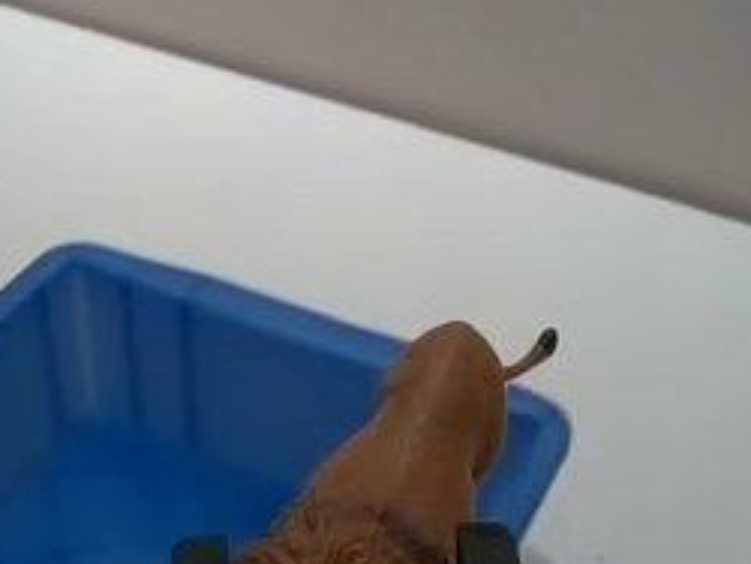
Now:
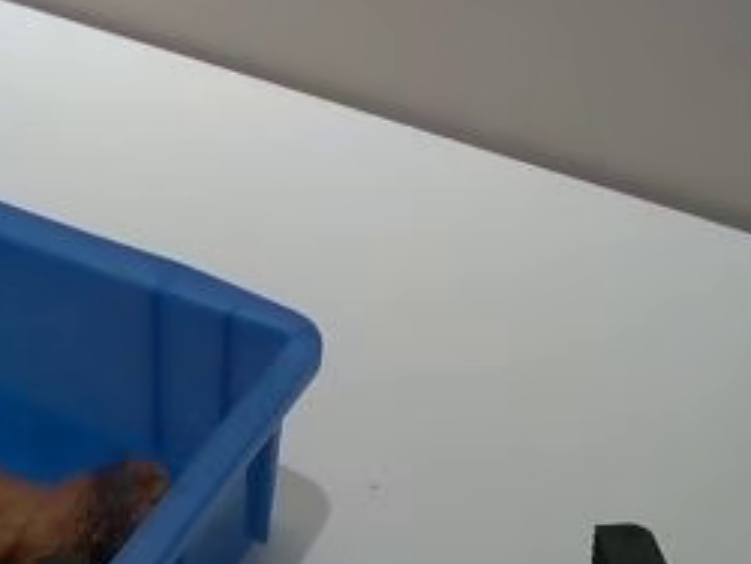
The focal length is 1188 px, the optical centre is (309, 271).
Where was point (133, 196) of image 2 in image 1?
[323, 256]
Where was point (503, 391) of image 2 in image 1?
[714, 454]
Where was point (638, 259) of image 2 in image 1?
out of view
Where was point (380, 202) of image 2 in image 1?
[565, 257]
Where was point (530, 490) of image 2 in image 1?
out of view
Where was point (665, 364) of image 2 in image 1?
out of view
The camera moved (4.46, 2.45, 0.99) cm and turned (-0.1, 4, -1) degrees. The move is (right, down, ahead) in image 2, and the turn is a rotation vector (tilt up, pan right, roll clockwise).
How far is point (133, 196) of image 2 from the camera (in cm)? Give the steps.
Same point in image 1: (323, 256)
Lens distortion: small
Corrected for the turn = (323, 256) rotated by (0.1, -4, 1) degrees = (240, 253)
Disparity in x = 240 - 133 = 107 px
Pixels from centre = 240 - 309 = -69 px
Depth = (focal length × move right - pixels from centre × move ahead) / disparity = (1188 × 4.46 - (-69) × 0.99) / 107 = (5298.48 - (-68.31)) / 107 = 5366.79 / 107 = 50.2 cm
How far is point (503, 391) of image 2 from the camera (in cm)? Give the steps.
Same point in image 1: (714, 454)
Lens distortion: small
Corrected for the turn = (714, 454) rotated by (0.1, -4, 1) degrees = (620, 454)
Disparity in x = 620 - 503 = 117 px
Pixels from centre = 620 - 309 = 311 px
Depth = (focal length × move right - pixels from centre × move ahead) / disparity = (1188 × 4.46 - 311 × 0.99) / 117 = (5298.48 - 307.89) / 117 = 4990.59 / 117 = 42.7 cm
